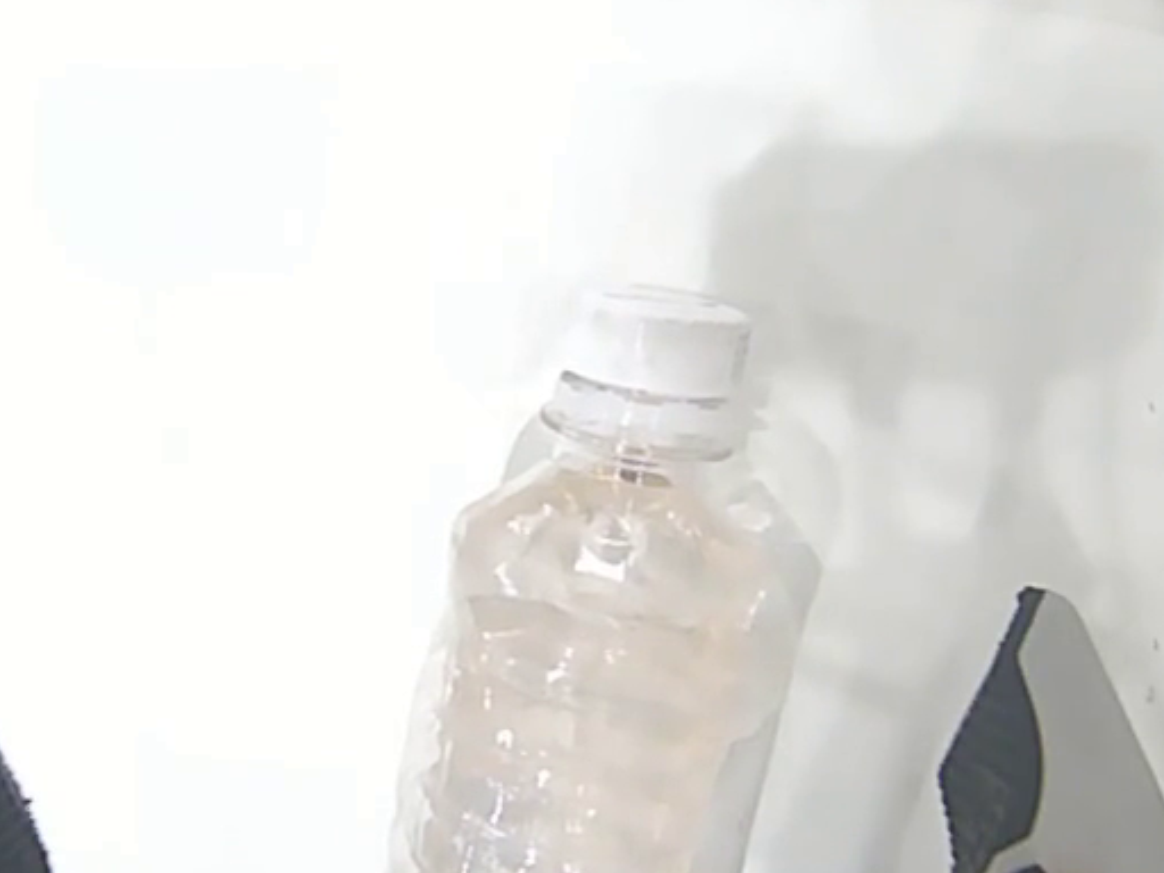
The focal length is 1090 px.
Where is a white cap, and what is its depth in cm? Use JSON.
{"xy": [649, 339], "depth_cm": 16.1}
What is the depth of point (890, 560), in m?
0.206
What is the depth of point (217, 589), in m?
0.246
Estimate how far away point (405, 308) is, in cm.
21.2
